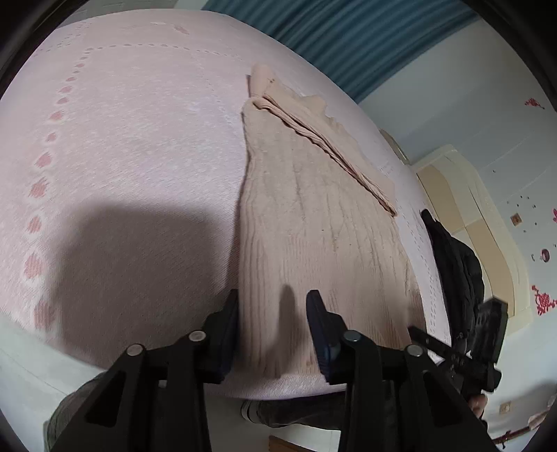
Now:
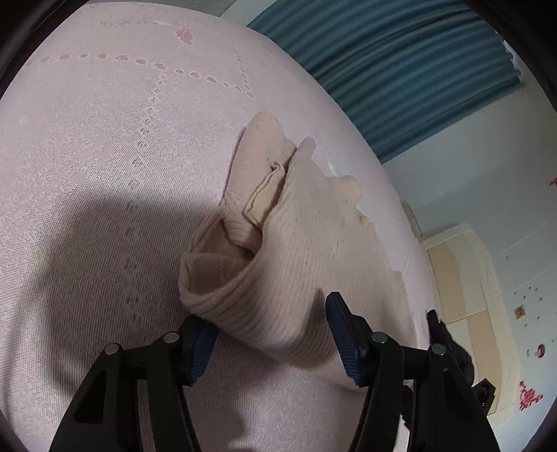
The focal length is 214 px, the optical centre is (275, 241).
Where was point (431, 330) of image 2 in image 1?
[427, 227]
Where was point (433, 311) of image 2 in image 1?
[427, 210]
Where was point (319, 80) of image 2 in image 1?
[282, 40]
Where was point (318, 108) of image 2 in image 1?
[285, 62]
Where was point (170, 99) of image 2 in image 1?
[205, 63]
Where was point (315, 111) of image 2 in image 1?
[283, 65]
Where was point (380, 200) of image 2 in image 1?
[352, 122]
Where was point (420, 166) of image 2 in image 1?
[393, 100]
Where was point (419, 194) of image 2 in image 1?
[398, 126]
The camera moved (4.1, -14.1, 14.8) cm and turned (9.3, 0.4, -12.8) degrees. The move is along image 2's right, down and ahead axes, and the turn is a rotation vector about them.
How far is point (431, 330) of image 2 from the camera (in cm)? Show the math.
Same point in image 1: (427, 227)
Lens distortion: too large to triangulate
Estimated depth ≈ 63.6 cm
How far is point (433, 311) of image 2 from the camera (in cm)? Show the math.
Same point in image 1: (427, 210)
Lens distortion: too large to triangulate
Estimated depth ≈ 65.6 cm
